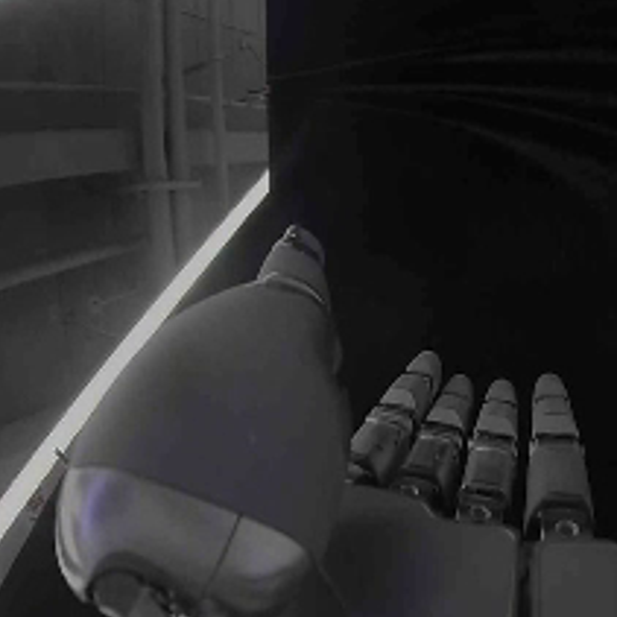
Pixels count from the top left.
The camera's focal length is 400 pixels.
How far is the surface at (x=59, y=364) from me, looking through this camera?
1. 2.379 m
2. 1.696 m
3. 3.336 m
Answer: 1. 2.379 m
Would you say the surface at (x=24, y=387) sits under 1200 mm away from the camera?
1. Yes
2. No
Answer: 2. No
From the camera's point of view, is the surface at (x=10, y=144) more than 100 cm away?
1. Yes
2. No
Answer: 1. Yes
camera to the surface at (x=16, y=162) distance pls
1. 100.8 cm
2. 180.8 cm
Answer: 2. 180.8 cm
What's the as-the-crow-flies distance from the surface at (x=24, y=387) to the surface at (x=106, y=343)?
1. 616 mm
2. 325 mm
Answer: 1. 616 mm
